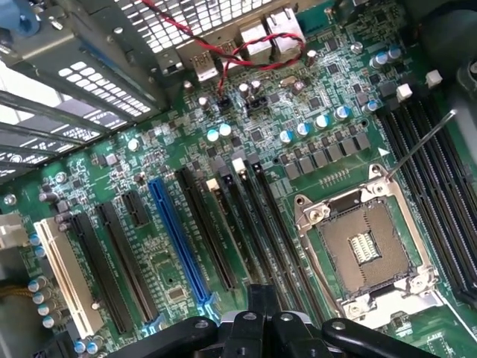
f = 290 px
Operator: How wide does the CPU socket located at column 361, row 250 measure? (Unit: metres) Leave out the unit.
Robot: 0.078
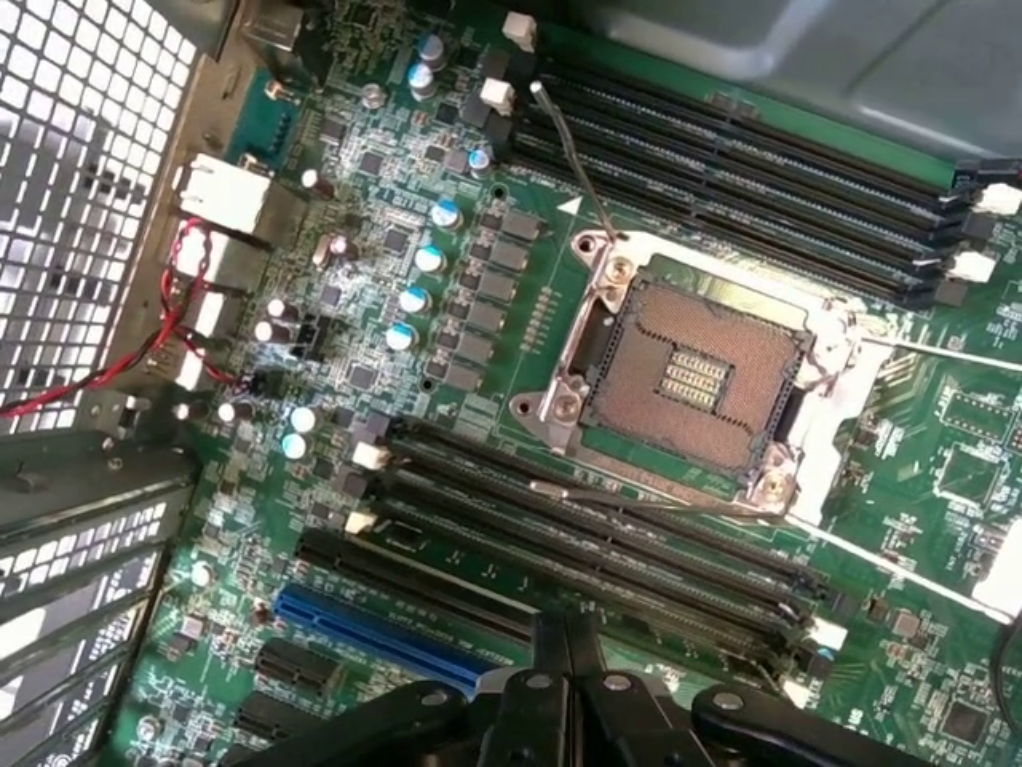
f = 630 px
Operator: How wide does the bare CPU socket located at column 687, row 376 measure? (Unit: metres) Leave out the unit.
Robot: 0.058
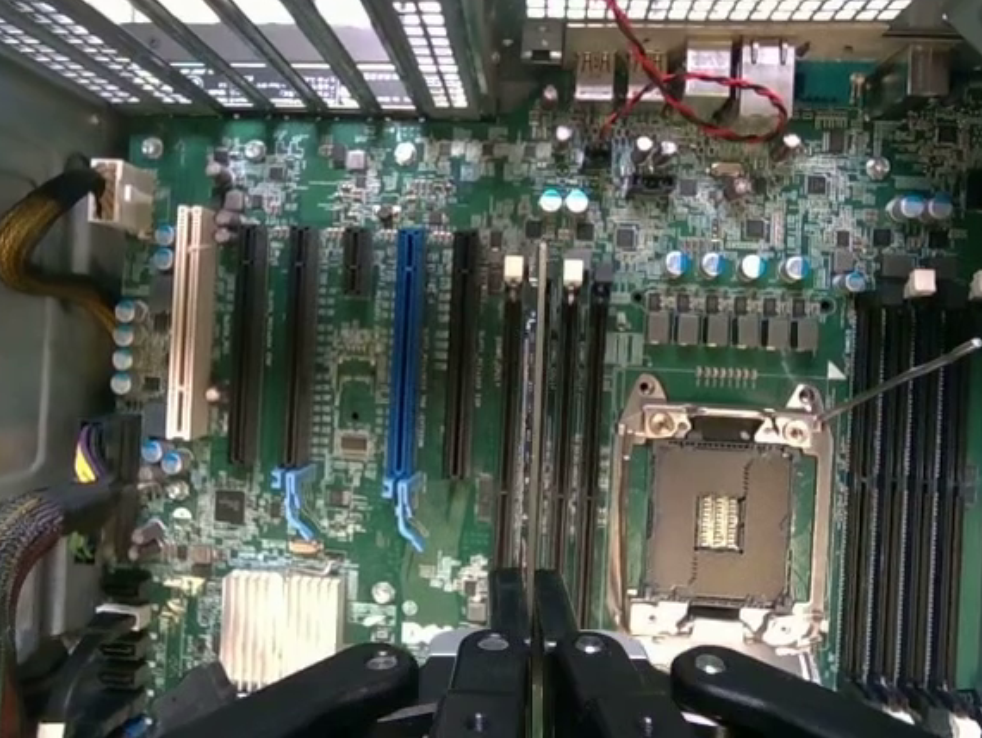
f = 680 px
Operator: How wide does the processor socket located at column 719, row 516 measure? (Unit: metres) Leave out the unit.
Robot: 0.079
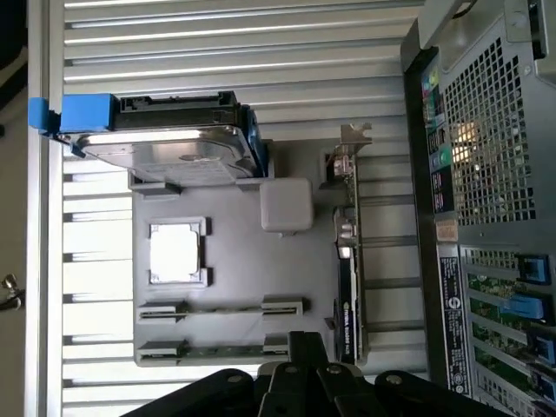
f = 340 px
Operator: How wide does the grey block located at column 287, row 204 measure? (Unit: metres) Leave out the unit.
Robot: 0.029
